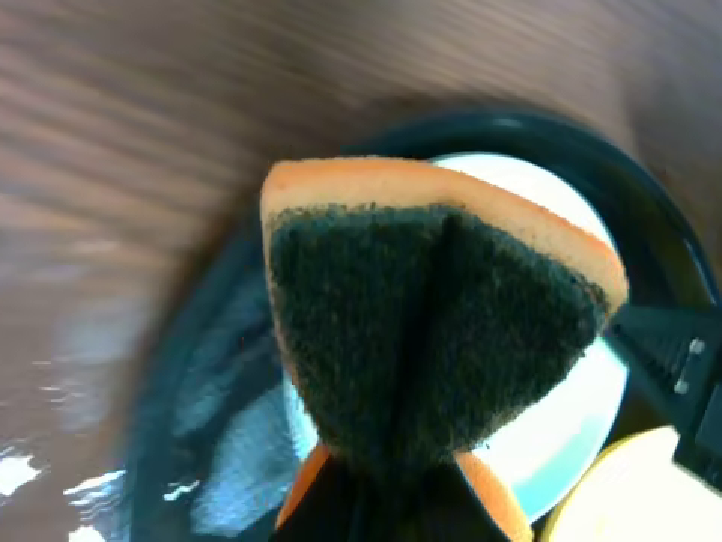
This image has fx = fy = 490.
point (456, 187) distance from viewpoint: 70 mm.
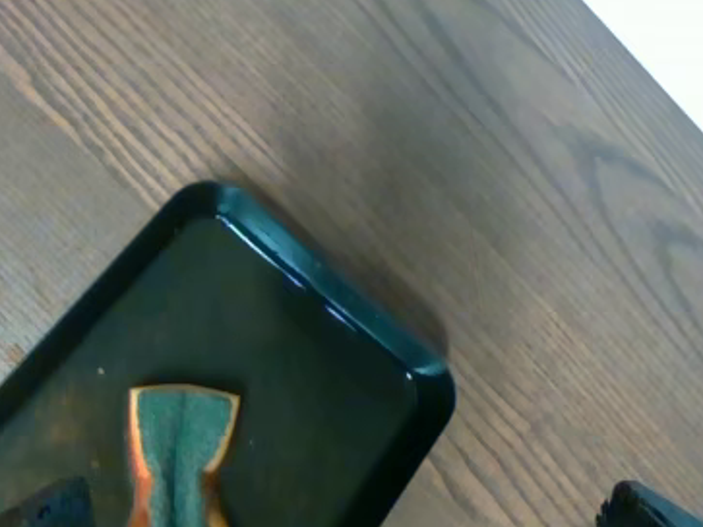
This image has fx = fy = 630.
point (580, 268) distance from viewpoint: 437 mm.
